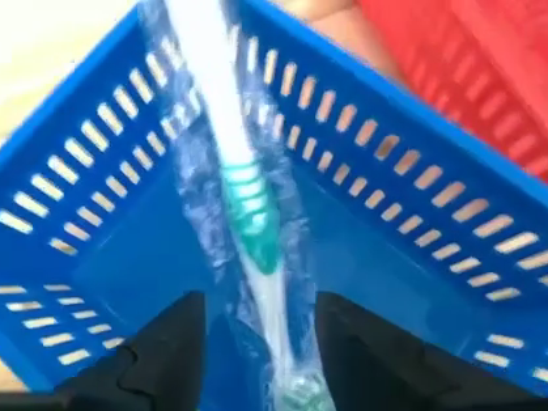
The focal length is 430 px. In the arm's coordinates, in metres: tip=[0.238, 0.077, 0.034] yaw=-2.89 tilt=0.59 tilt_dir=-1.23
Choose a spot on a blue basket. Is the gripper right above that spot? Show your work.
Blue basket: pixel (51, 262)
Going straight down, the gripper lands at: (263, 314)
Gap right in the picture ≈ -0.071 m
Gap up in the picture ≈ 0.019 m
Picture right, in the arm's axes = (cos(yaw), sin(yaw)) = (cos(-2.89), sin(-2.89)) = (-0.969, -0.249)
Picture up, in the arm's axes = (-sin(yaw), cos(yaw)) = (0.249, -0.969)
Move = gap right × picture right + gap up × picture up = -0.071 × (-0.969, -0.249) + 0.019 × (0.249, -0.969) = (0.074, -0.001) m
Goal = tip + move = (0.238, 0.077) + (0.074, -0.001) = (0.312, 0.076) m
Length of the move = √(0.074² + (-0.001)²) = 0.074 m
Lined up (within 0.02 m)? 0.074 ≥ 0.02, so no
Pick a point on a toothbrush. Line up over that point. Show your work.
Toothbrush: pixel (239, 224)
Going straight down, the gripper lands at: (263, 314)
Gap right in the picture ≈ -0.006 m
Gap up in the picture ≈ 0.021 m
Picture right, in the arm's axes = (cos(yaw), sin(yaw)) = (cos(-2.89), sin(-2.89)) = (-0.969, -0.249)
Picture up, in the arm's axes = (-sin(yaw), cos(yaw)) = (0.249, -0.969)
Move = gap right × picture right + gap up × picture up = -0.006 × (-0.969, -0.249) + 0.021 × (0.249, -0.969) = (0.011, -0.019) m
Goal = tip + move = (0.238, 0.077) + (0.011, -0.019) = (0.249, 0.058) m
Length of the move = √(0.011² + (-0.019)²) = 0.022 m
Lined up to begin with (within 0.02 m)? 0.022 ≥ 0.02, so no
